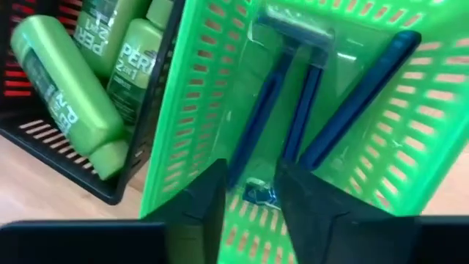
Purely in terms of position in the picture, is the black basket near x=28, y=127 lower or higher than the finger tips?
The black basket near x=28, y=127 is higher in the picture.
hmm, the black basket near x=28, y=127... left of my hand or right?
left
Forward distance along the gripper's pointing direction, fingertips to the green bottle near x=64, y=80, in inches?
1.4 in ahead.
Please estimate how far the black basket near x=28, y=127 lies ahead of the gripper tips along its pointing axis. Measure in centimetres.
Approx. 5.3 cm.
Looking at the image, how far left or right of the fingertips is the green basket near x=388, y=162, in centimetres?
Close to 6.3 cm right.
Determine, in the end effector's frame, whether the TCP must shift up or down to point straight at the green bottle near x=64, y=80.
Move the gripper up.
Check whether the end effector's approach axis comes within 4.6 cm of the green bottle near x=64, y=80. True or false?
False
